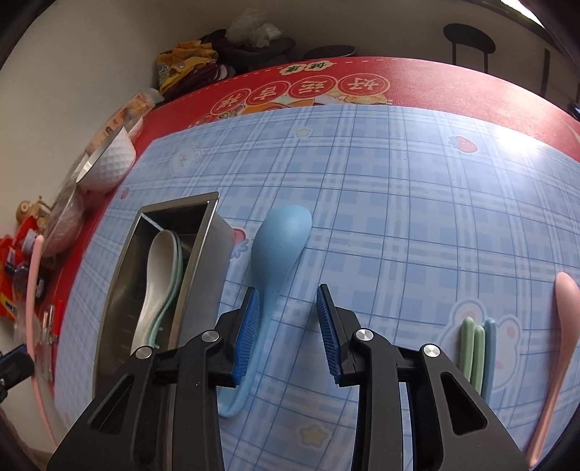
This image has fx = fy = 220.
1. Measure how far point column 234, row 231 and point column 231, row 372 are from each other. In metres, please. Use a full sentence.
Point column 234, row 231 and point column 231, row 372 are 0.117 metres apart.
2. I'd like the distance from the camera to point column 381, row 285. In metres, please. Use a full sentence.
From the viewpoint of this photo, point column 381, row 285 is 0.119 metres away.
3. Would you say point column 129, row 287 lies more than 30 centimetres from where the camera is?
Nope.
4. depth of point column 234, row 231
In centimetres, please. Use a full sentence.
The depth of point column 234, row 231 is 16.6 centimetres.
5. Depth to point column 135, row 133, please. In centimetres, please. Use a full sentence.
The camera sees point column 135, row 133 at a depth of 39.5 centimetres.
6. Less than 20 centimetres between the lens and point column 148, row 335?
Yep.
